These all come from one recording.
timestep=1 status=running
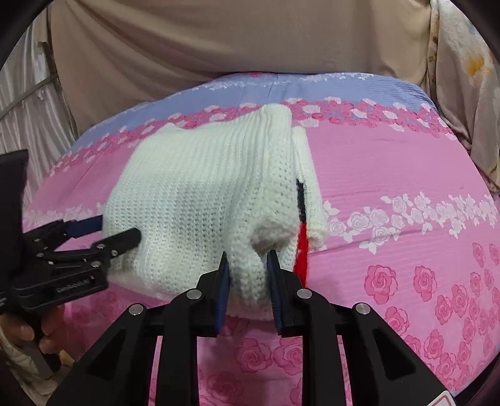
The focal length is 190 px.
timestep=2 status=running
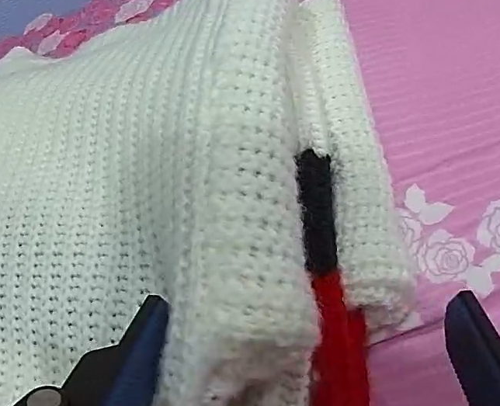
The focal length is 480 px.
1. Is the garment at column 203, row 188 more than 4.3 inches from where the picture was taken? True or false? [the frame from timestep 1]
true
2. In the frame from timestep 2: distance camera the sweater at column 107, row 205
6.1 inches
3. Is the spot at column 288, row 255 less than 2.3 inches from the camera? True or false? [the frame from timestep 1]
false
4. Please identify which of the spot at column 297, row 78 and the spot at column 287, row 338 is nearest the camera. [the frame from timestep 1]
the spot at column 287, row 338
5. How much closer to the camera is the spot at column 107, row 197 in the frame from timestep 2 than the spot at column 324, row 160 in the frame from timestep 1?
3.5 inches
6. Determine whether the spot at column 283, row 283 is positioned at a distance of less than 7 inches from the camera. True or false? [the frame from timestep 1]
true
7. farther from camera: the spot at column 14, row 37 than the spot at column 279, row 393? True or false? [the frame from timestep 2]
true
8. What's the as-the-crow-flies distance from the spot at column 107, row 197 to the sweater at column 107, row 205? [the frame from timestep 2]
0.1 inches
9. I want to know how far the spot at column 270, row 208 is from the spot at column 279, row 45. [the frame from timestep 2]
2.6 inches
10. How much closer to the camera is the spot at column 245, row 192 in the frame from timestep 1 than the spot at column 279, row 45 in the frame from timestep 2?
1.0 inches
